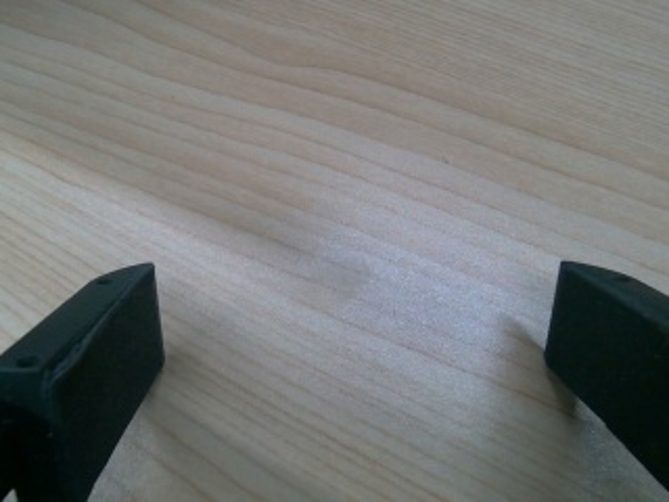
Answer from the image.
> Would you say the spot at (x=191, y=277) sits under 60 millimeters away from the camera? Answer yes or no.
No
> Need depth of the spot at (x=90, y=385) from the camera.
67 millimeters
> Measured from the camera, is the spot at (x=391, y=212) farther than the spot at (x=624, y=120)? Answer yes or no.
No
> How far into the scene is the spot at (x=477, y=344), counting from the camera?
136 millimeters
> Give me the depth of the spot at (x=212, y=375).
128 millimeters
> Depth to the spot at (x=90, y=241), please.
147 millimeters
